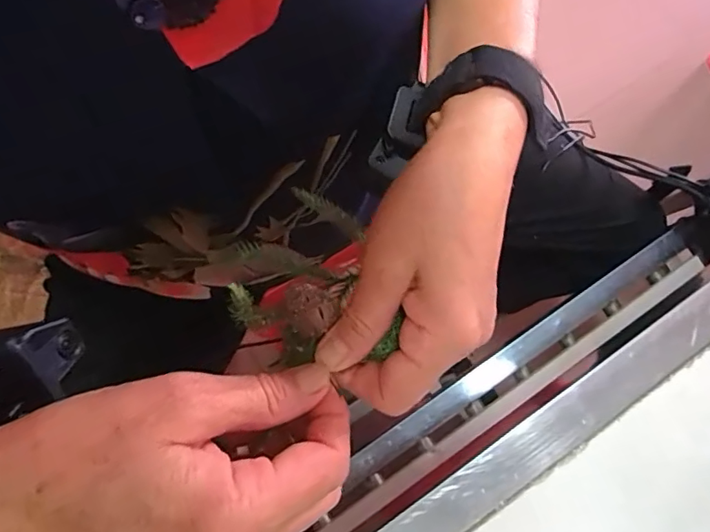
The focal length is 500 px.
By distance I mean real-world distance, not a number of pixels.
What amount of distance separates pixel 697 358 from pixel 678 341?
0.014 meters

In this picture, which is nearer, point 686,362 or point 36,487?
point 36,487

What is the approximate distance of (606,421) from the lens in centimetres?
28.1

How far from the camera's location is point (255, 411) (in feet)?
0.642

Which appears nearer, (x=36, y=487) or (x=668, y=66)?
(x=36, y=487)

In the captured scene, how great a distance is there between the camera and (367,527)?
0.297m

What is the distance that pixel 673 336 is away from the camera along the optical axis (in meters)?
0.286

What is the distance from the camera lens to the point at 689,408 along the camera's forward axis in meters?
0.279

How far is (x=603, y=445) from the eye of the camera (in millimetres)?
279

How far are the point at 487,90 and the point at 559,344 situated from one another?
379 mm

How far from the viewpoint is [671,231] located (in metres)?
0.495

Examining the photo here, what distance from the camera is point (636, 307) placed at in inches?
19.67

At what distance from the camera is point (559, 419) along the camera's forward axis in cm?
28.4

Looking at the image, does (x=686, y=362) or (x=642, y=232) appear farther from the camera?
(x=642, y=232)

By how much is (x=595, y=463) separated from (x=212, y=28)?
0.290m

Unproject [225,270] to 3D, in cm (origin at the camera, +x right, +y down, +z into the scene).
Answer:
(-9.1, 0.2, 37.6)

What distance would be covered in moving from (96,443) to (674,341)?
0.294m

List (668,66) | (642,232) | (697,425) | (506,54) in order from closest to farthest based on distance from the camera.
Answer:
(506,54) < (697,425) < (642,232) < (668,66)

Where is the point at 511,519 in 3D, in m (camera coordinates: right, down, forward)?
(0.088, 0.139, 0.279)

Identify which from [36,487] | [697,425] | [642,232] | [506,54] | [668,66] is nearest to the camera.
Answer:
[36,487]

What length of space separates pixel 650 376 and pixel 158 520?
10.28 inches

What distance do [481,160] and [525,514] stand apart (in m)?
0.203

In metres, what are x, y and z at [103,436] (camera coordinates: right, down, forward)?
(-0.076, 0.052, 0.170)
